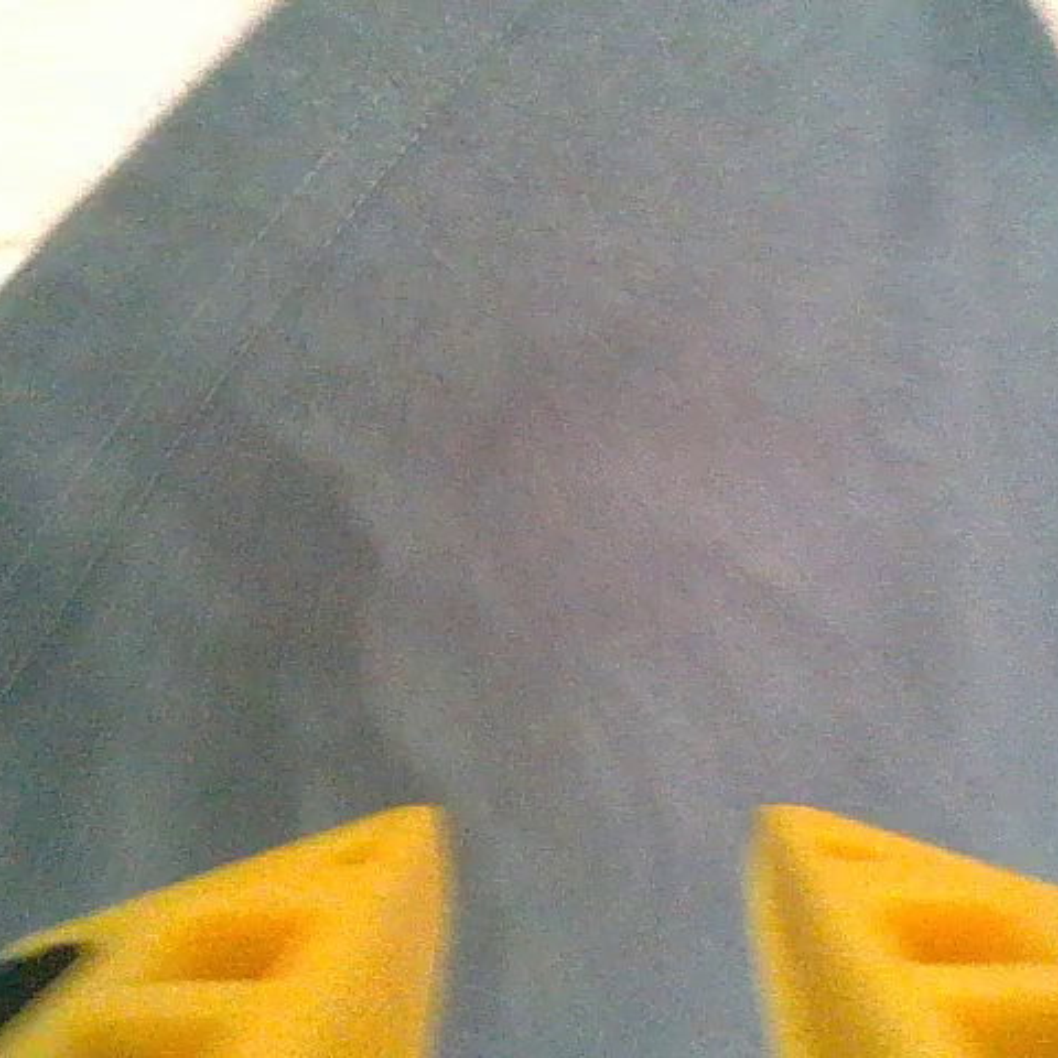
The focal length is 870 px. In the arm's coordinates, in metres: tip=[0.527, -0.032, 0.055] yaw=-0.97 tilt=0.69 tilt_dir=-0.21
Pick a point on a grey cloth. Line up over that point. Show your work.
Grey cloth: at (600, 428)
Where the gripper would land: (482, 779)
Offset right in the image ~ 0.018 m
Offset up in the image ~ 0.049 m
Image right, in the arm's axes = (cos(yaw), sin(yaw)) = (cos(-0.97), sin(-0.97)) = (0.565, -0.825)
Image up, in the arm's axes = (-sin(yaw), cos(yaw)) = (0.825, 0.565)
Move = offset right * image right + offset up * image up = 0.018 * (0.565, -0.825) + 0.049 * (0.825, 0.565) = (0.051, 0.013) m
Goal = tip + move = (0.527, -0.032) + (0.051, 0.013) = (0.578, -0.019) m
Length of the move = sqrt(0.051**2 + 0.013**2) = 0.053 m
Already lined up (within 0.02 m)? 0.053 >= 0.02, so no
